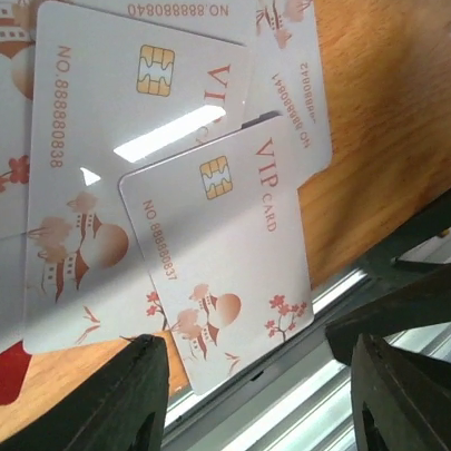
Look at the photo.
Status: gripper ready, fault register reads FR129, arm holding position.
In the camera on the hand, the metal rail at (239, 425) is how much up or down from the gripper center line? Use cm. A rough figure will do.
8 cm down
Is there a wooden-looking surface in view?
Yes, there is.
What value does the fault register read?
The fault register reads FR129.
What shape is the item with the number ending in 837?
It is a rectangle with rounded corners.
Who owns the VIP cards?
I can't tell who owns them from the photo.
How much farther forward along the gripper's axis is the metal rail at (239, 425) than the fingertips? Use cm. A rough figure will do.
4 cm
